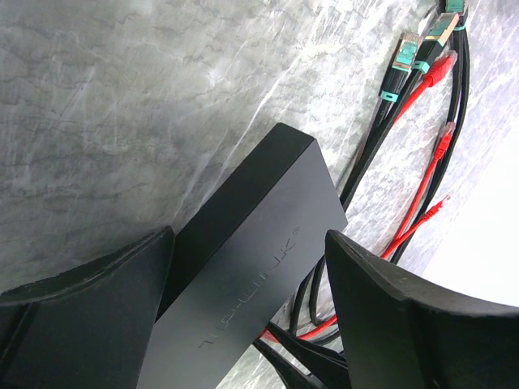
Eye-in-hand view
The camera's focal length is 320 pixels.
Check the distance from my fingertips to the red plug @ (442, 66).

22.7 cm

